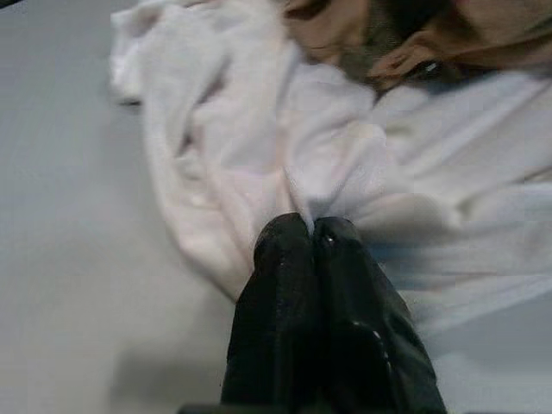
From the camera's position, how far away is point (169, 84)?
0.524 ft

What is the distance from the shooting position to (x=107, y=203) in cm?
14.8

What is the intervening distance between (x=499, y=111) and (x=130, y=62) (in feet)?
0.64

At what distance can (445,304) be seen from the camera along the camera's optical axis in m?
0.09

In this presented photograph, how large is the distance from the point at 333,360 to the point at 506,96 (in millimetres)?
104

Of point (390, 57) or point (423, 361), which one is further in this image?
point (390, 57)

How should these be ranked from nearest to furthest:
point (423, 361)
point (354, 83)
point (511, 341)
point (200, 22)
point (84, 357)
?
point (423, 361)
point (511, 341)
point (84, 357)
point (354, 83)
point (200, 22)

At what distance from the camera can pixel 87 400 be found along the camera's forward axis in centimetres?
9.6

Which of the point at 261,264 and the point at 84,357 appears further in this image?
the point at 84,357

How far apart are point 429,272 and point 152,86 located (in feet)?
0.47

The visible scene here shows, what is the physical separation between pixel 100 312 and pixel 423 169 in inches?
4.48

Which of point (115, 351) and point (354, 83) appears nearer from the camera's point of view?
point (115, 351)

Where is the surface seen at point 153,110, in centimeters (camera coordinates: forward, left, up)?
(15.6, 5.6, 4.3)

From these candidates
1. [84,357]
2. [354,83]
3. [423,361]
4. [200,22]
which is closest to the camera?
[423,361]

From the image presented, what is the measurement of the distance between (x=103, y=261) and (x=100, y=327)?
0.085 ft

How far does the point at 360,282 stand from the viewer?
67 millimetres

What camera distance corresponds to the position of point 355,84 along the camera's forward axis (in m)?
0.13

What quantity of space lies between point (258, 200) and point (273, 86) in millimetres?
54

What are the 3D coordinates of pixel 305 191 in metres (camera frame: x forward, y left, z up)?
(0.101, -0.008, 0.004)

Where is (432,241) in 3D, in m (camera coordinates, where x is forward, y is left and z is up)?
(0.095, -0.042, -0.010)

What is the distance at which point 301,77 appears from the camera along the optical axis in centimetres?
14.0

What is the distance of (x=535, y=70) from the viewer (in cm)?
11.1

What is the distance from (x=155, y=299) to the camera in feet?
0.36
